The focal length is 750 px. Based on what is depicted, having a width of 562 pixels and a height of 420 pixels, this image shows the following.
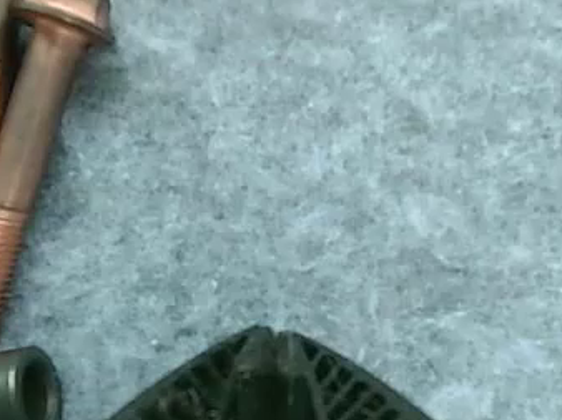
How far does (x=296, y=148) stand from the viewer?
0.146 meters

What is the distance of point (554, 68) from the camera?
140 millimetres

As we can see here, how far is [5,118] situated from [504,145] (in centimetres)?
9.6

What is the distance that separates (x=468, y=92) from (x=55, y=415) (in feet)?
0.323

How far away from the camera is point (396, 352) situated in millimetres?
137

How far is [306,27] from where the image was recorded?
149 mm

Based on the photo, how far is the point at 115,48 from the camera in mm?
155

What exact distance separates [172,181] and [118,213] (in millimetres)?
12

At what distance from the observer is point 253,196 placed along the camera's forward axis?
0.479 ft

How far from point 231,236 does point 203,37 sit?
0.041m

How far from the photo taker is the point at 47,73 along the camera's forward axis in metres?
0.148

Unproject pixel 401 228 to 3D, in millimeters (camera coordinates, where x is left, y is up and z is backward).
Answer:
(-23, -3, -140)

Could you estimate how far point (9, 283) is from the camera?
0.150m

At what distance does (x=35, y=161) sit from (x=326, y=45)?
6.1 centimetres

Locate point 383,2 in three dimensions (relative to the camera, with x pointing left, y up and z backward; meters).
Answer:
(-0.020, 0.041, -0.147)

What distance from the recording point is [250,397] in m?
0.111

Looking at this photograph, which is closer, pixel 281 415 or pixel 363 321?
pixel 281 415

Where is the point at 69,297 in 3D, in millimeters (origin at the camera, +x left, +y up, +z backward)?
(41, -17, -149)

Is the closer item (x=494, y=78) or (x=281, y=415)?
(x=281, y=415)

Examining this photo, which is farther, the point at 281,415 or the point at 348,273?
the point at 348,273

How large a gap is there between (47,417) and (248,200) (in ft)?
0.176
